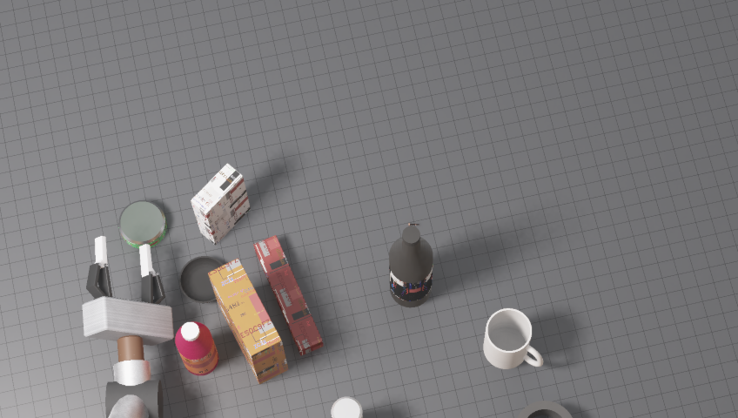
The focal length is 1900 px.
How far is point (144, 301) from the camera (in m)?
3.329
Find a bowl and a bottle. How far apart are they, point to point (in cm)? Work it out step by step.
Bowl: at (198, 279), depth ≈ 344.9 cm
Bottle: at (197, 348), depth ≈ 325.8 cm
Difference across the image ≈ 11.3 cm
Depth difference = 344.9 - 325.8 = 19.1 cm
Straight-line distance = √(difference across the image² + depth difference²) = √(11.3² + 19.1²) = 22.2 cm
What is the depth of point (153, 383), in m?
3.222
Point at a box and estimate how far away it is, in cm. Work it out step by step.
Position in the image: (288, 295)
Opposite edges: (264, 239), (312, 350)
Size in the image = √((312 - 264)² + (350 - 239)²) = 121 px
Physical size ≈ 22.4 cm
Depth = focal length · physical size / size in the image = 1900 · 22.4 / 121 = 351.7 cm
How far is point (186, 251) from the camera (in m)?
3.472
